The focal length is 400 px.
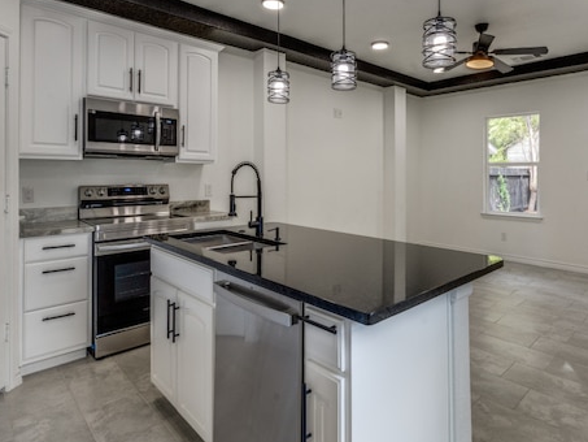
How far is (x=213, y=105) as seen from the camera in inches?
150

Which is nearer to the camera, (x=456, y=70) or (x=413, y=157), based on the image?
(x=456, y=70)

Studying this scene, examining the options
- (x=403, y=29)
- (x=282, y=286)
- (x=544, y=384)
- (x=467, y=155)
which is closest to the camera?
(x=282, y=286)

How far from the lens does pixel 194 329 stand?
1.97 m

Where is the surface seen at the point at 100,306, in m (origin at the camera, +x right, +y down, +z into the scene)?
(-1.34, 0.59, 3.03)

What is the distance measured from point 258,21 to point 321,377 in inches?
134

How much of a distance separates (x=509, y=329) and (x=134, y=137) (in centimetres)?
344

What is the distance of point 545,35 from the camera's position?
3.77 m

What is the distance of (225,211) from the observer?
4.35 metres

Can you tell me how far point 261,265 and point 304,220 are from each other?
11.3ft

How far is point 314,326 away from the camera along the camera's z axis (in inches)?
49.8

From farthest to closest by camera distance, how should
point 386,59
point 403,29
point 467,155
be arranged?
point 467,155 → point 386,59 → point 403,29

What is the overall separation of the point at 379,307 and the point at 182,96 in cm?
311

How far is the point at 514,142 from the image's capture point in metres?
5.39

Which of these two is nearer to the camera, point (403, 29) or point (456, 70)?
point (403, 29)

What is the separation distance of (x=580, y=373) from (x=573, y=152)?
3434 mm

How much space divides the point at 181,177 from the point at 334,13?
83.1 inches

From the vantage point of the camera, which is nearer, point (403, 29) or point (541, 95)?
point (403, 29)

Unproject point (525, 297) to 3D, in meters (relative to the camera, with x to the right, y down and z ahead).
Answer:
(2.39, 0.78, 3.97)

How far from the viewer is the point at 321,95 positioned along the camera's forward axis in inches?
198

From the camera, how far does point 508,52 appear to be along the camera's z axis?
3.35 meters

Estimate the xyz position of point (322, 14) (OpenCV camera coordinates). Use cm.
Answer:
(26, -187, 350)

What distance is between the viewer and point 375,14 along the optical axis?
3.44 m
